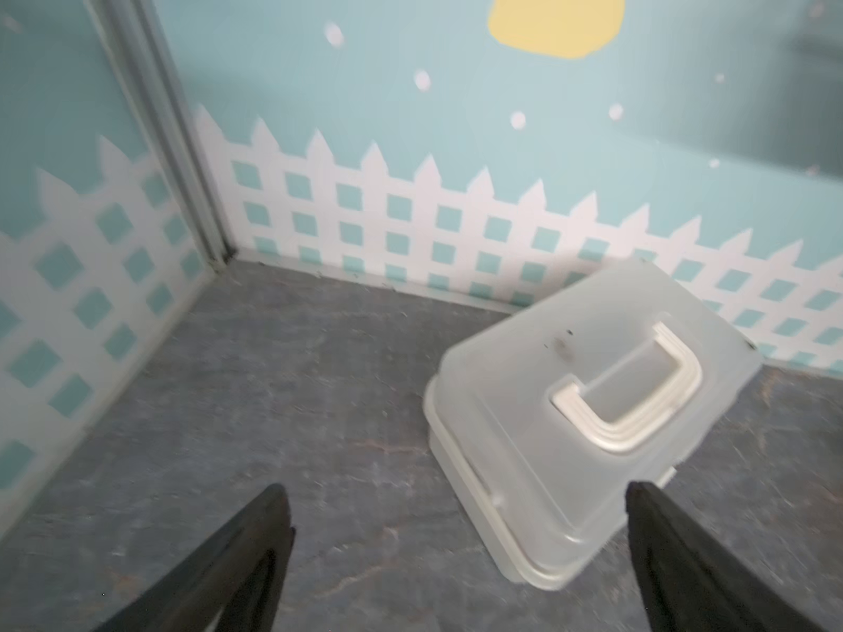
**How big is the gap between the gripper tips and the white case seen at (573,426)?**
0.155 meters

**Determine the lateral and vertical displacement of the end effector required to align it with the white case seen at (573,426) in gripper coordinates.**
0.077 meters right, 0.079 meters down

